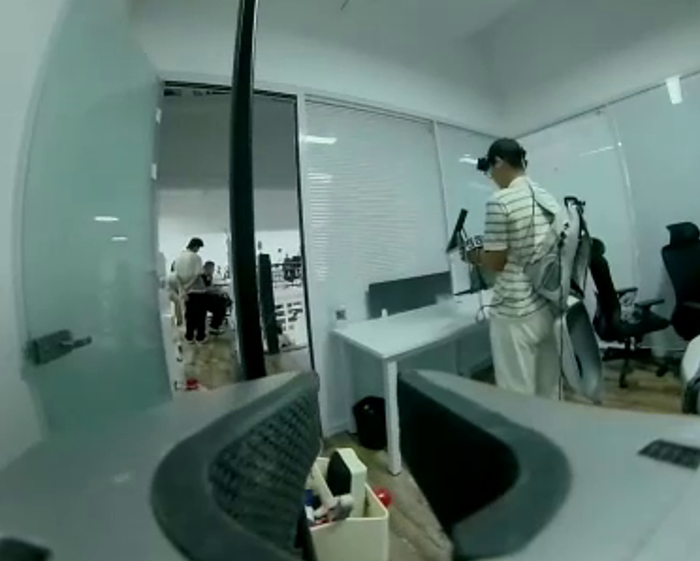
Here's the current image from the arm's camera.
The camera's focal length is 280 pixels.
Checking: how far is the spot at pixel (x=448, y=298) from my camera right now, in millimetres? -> The depth is 2293 millimetres.
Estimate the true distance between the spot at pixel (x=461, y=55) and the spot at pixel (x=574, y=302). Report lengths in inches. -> That's roughly 110.4 inches.
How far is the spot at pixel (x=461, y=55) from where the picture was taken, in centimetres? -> Close to 233.4 centimetres.
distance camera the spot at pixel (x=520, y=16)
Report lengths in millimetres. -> 1983 millimetres.
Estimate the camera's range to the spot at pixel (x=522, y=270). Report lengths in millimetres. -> Around 1173 millimetres.
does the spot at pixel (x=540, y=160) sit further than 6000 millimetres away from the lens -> No.
